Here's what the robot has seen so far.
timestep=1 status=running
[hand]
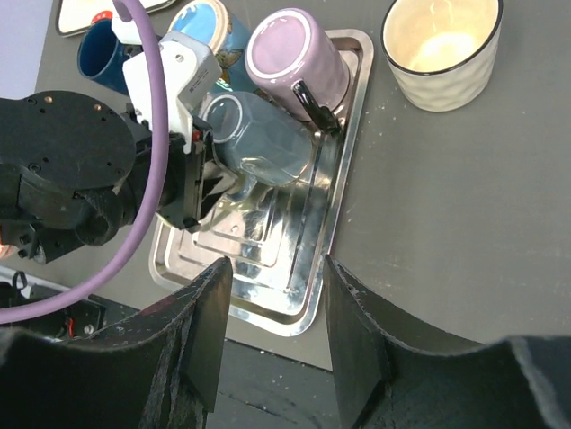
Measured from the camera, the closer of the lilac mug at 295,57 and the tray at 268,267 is the lilac mug.
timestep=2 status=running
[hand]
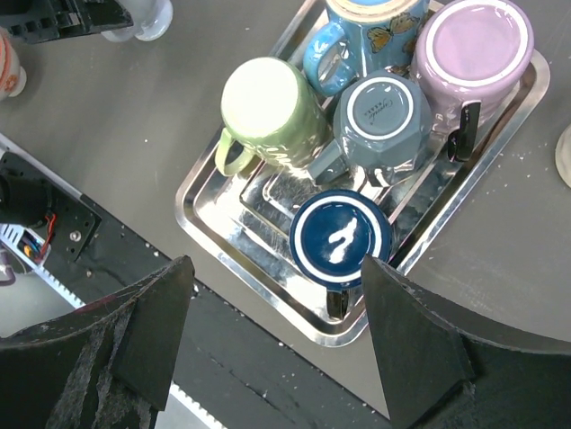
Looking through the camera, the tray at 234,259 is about 15.5 in away.
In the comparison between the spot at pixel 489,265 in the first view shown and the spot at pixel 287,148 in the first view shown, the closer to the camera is the spot at pixel 489,265 in the first view shown.
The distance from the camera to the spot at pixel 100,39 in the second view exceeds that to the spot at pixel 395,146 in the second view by 9.0 in.
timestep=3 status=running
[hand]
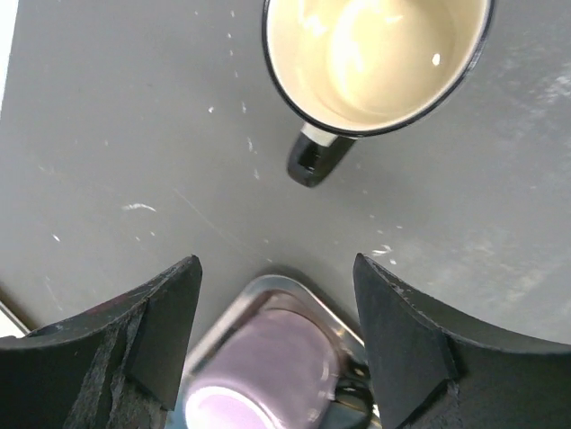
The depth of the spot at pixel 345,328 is 10.2 in.
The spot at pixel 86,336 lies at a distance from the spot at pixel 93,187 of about 12.5 in.
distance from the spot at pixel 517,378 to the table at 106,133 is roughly 13.7 in
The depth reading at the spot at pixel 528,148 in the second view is 12.9 in.
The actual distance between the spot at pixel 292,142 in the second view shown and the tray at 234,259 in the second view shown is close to 5.9 in.
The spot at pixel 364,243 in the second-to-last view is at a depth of 11.0 in.
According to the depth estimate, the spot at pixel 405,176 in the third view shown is 8.8 in from the camera.
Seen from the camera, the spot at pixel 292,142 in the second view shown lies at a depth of 12.8 in.
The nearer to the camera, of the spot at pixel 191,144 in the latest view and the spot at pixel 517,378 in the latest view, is the spot at pixel 517,378 in the latest view.
